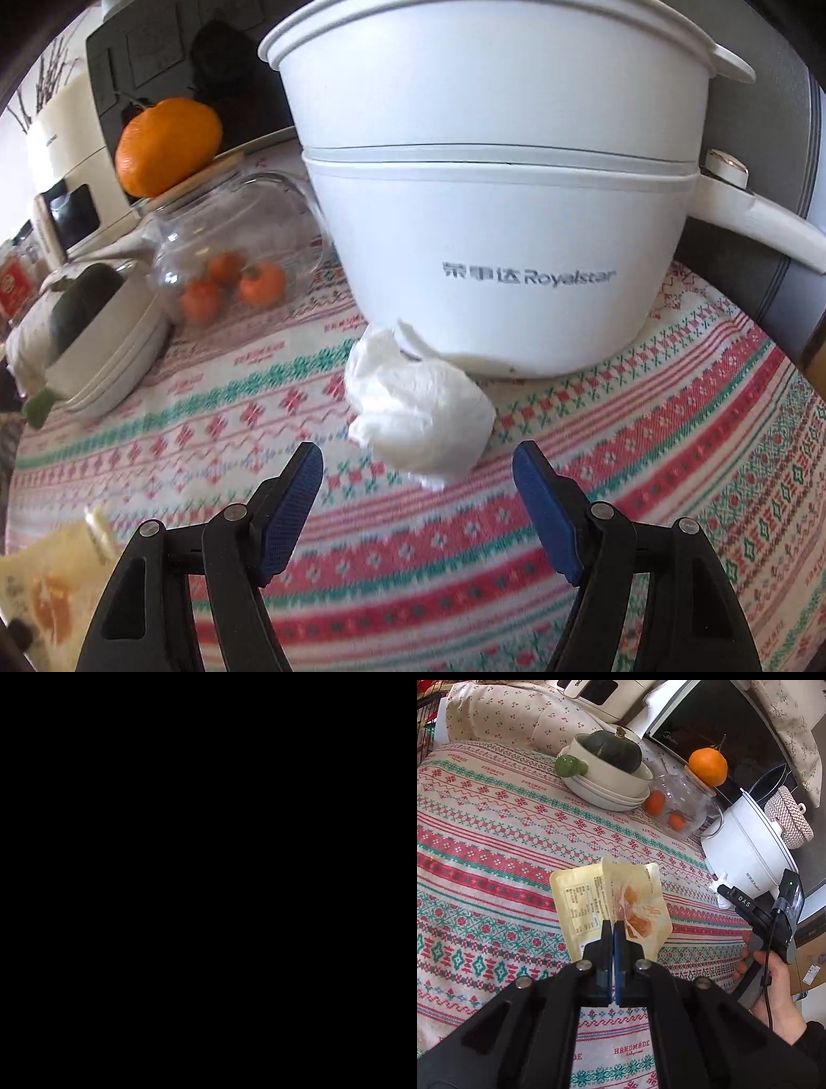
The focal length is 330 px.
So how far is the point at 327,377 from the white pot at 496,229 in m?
0.130m
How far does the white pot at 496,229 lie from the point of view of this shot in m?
0.099m
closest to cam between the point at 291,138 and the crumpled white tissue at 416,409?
the crumpled white tissue at 416,409
